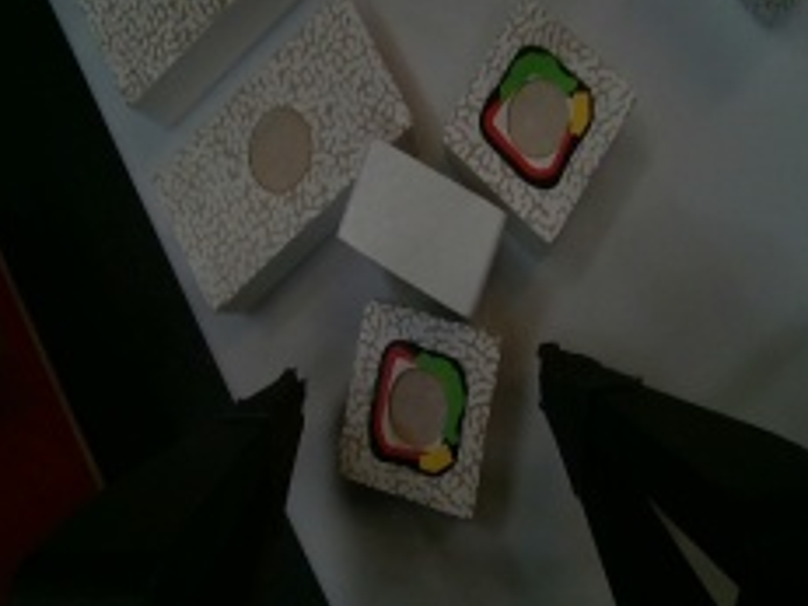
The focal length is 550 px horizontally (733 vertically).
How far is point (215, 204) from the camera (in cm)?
15.9
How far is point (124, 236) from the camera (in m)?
0.185
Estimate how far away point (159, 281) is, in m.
0.182
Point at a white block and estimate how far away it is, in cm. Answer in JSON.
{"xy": [414, 222], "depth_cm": 13.8}
